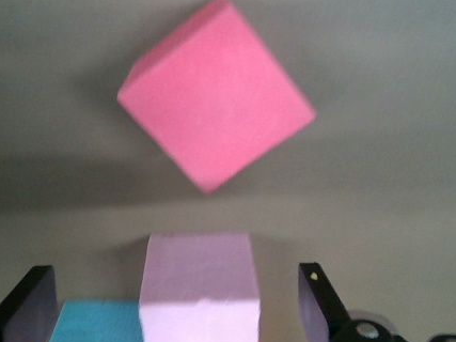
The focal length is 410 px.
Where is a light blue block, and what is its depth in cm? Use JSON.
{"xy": [97, 339], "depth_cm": 24.7}
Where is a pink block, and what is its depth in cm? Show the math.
Pixel: (210, 93)
Opposite edges: (157, 142), (271, 53)
Apparent size = sqrt((271 - 157)^2 + (142 - 53)^2) = 145 px
True size ≈ 6.0 cm
Distance from the camera = focal length * true size / apparent size = 410 * 6.0 / 145 = 17.0 cm
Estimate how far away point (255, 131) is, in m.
0.177
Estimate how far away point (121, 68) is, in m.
0.227
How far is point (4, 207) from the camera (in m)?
0.255
